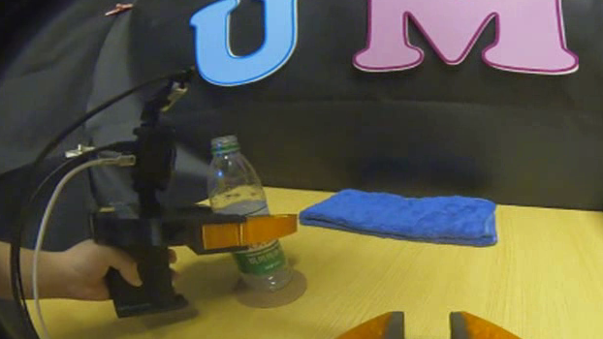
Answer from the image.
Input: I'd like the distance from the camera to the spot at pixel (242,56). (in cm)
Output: Around 67.9 cm.
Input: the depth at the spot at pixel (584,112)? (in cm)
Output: Approximately 35.5 cm.
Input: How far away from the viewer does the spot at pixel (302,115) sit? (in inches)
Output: Its depth is about 26.3 in.
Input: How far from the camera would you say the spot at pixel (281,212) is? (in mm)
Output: 649 mm or so.
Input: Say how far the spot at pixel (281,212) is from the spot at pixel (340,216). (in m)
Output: Straight line: 0.150 m.
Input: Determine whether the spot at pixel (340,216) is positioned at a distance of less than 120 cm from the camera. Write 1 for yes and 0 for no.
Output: 1
